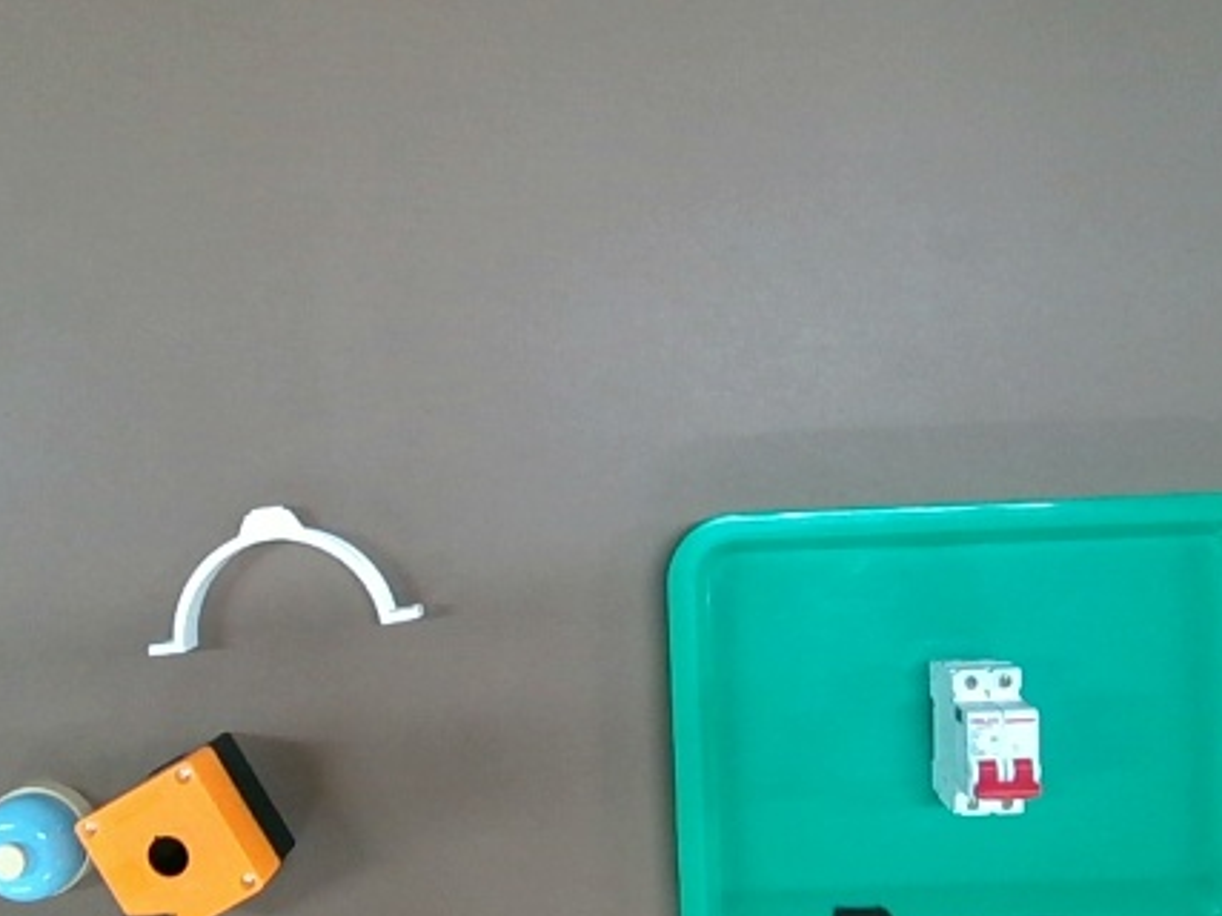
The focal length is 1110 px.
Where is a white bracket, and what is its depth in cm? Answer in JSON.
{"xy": [270, 525], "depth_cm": 60.5}
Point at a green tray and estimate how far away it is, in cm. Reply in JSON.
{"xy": [742, 754], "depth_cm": 61.6}
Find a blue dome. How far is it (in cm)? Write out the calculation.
Pixel: (24, 848)
Edge pixels: (30, 788), (30, 903)
Size in the image = 903 - 788 = 115 px
Actual size ≈ 6.1 cm
Distance from the camera = focal length × actual size / size in the image = 1110 × 6.1 / 115 = 58.9 cm
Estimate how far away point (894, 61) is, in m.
0.590
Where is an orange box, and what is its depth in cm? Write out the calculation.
Pixel: (187, 831)
Edge pixels: (149, 778), (227, 908)
Size in the image = √((227 - 149)² + (908 - 778)²) = 152 px
Actual size ≈ 7.8 cm
Distance from the camera = focal length × actual size / size in the image = 1110 × 7.8 / 152 = 57.0 cm
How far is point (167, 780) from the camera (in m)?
0.564
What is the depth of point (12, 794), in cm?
61.8
